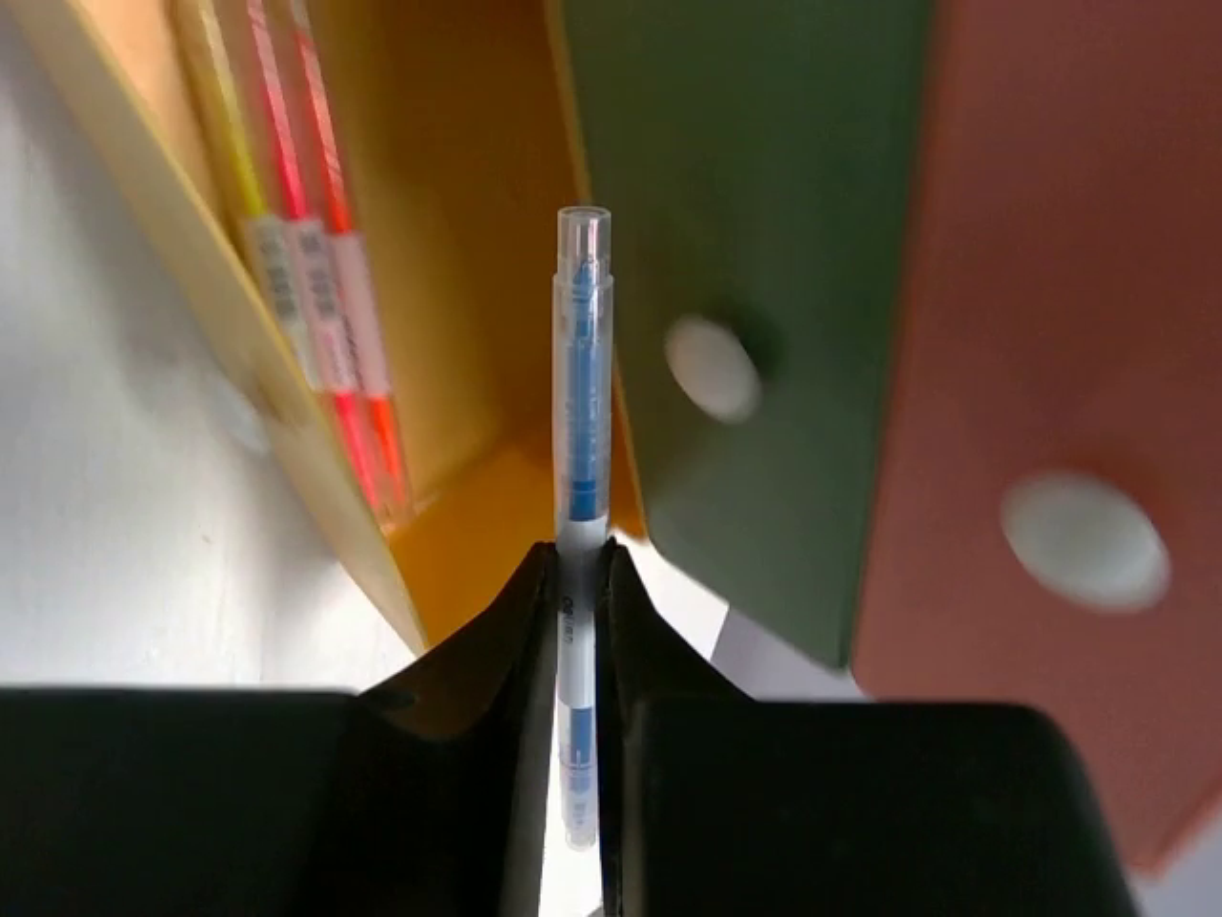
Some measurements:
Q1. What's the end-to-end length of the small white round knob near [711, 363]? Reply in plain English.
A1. The real-world length of the small white round knob near [711, 363] comes to approximately 2.5 cm.

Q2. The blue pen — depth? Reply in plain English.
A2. The photo places the blue pen at a depth of 11.1 cm.

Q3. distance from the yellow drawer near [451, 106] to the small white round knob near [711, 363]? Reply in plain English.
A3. The direct distance between the yellow drawer near [451, 106] and the small white round knob near [711, 363] works out to 11.2 cm.

